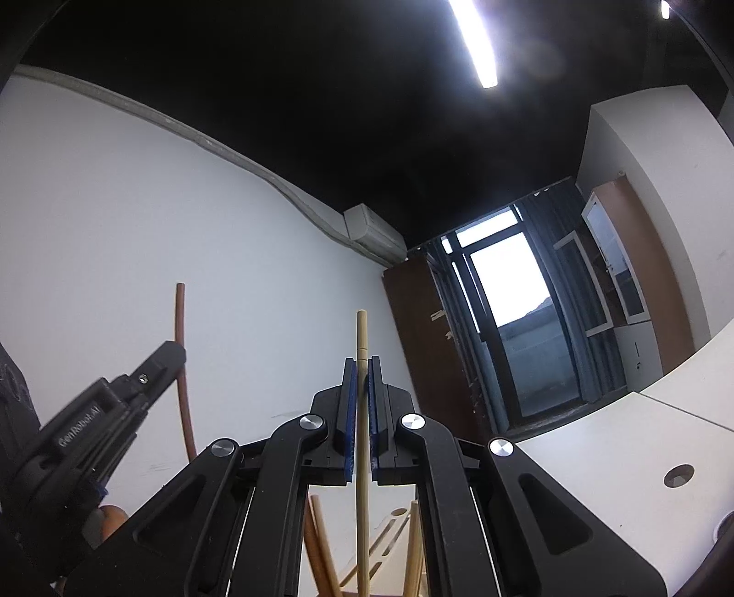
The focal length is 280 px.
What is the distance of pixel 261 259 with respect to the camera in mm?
1269

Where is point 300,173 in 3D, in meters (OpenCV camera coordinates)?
(-0.483, -0.923, 1.838)

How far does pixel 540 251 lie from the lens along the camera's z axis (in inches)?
103.02

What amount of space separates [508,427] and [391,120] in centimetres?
316.1

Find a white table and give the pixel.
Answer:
(610, 463)

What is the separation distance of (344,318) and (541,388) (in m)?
2.418

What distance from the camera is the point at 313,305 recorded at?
1503mm

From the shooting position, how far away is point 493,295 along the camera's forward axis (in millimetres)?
3015

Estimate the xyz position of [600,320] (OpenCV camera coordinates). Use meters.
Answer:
(2.341, 0.187, 2.111)

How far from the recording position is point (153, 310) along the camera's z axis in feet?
2.327

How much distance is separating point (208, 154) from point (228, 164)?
14.2 centimetres

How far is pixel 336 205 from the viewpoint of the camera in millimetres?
2282

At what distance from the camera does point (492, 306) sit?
301.5cm

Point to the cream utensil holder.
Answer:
[390, 523]

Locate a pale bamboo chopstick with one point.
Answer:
[362, 335]

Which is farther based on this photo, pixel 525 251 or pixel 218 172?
pixel 525 251

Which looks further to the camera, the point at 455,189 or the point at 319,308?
the point at 455,189

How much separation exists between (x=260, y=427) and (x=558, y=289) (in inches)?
114.95

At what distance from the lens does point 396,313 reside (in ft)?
7.877

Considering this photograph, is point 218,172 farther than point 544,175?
No

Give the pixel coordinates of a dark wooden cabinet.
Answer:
(431,349)
